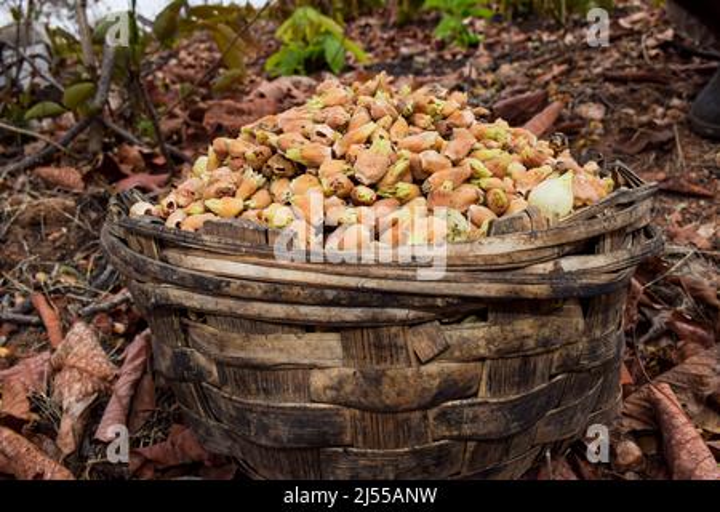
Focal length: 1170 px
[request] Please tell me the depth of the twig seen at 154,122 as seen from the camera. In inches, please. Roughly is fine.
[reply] 46 in.
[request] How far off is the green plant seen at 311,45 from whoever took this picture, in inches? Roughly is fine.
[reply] 62 in.
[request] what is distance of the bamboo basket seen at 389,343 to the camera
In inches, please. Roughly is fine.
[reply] 31 in.
